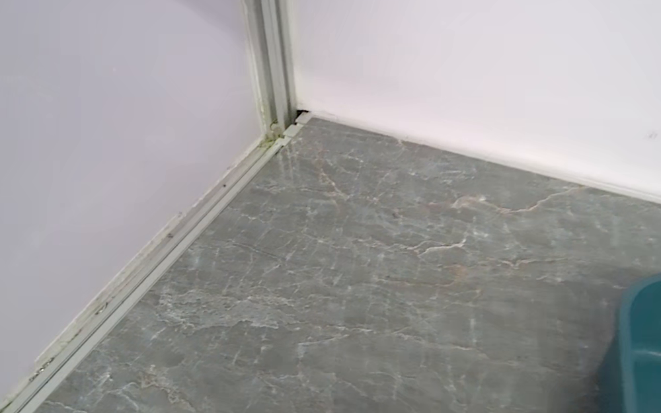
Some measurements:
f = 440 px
Relative to the camera, point (71, 81) sits at a depth of 14 inches.
The 3D distance between point (256, 234) and point (415, 142) comes to 8 inches.
From the lens, point (188, 402) is about 11 inches away.
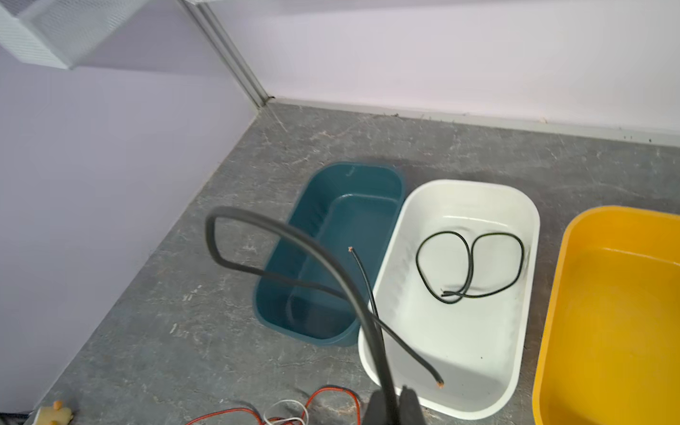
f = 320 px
Relative to the camera, point (405, 382) sits at a depth of 14 inches.
The 3D distance between point (484, 41) and point (405, 382) comes to 17 inches.
From the lens, point (594, 225) is about 12 inches away.
